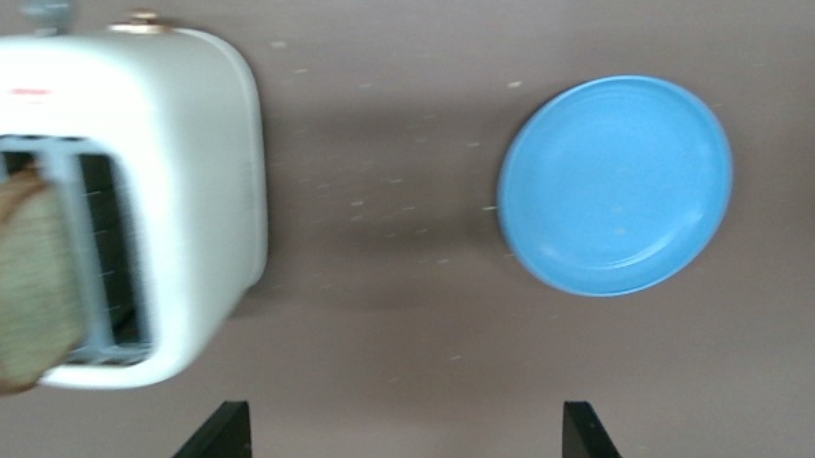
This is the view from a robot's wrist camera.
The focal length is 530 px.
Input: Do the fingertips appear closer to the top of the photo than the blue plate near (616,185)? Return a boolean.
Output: False
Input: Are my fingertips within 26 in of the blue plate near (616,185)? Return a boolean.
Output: True
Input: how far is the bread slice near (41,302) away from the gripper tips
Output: 25.3 cm
